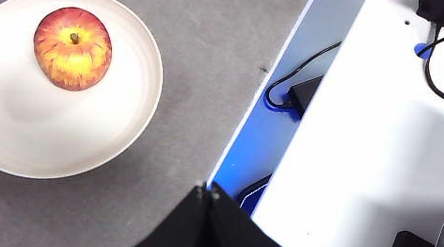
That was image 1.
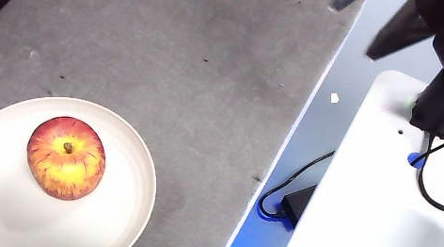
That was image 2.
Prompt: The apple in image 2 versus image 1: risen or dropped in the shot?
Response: Dropped.

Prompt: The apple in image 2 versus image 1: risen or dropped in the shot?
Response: Dropped.

